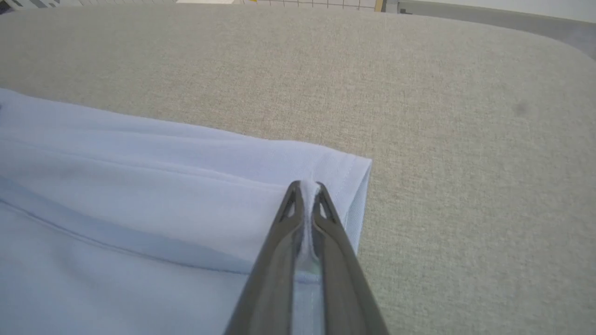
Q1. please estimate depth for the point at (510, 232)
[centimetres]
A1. around 14.6 centimetres

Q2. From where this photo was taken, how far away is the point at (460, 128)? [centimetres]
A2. around 18.3 centimetres

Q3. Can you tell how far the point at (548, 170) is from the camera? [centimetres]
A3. around 16.6 centimetres

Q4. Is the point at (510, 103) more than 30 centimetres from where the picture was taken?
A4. nope

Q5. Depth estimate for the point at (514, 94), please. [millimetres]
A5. around 201 millimetres

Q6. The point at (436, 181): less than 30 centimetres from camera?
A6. yep

